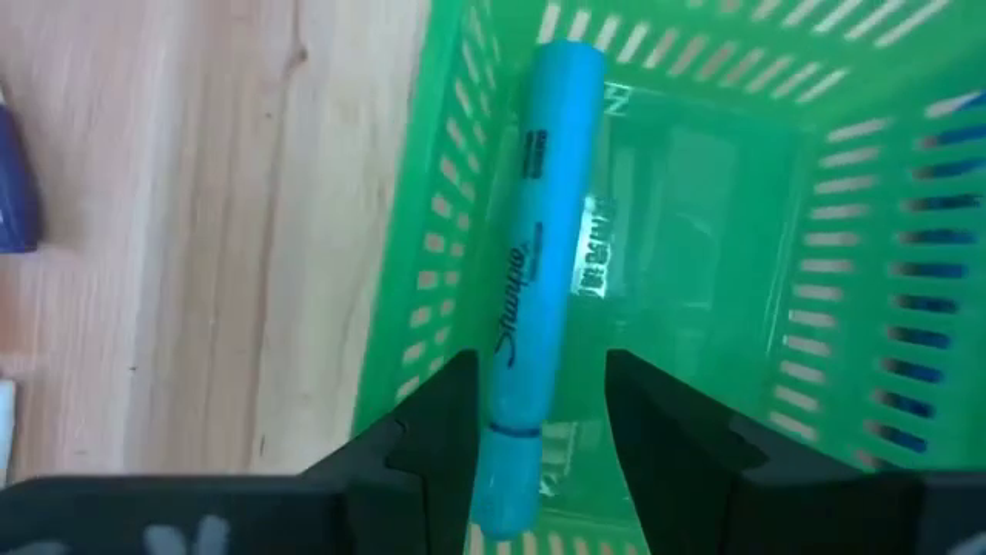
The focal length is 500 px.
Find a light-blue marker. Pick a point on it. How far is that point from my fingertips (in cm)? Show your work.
Where the fingertips would meet: at (542, 364), depth ≈ 10.9 cm
Light-blue marker: at (526, 264), depth ≈ 11.6 cm
Forward = object depth − fingertip depth = 11.6 − 10.9 = 0.7 cm
Right of the fingertips ≈ -0.3 cm
Down from the fingertips ≈ -2.2 cm
Straight-line distance = √(forward² + right² + down²) = √(0.7² + (-0.3)² + (-2.2)²) = 2.3 cm
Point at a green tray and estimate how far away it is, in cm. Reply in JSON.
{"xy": [863, 309], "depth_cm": 12.1}
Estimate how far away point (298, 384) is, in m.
0.138
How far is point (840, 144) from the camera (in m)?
0.130
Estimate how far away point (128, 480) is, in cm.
3.6
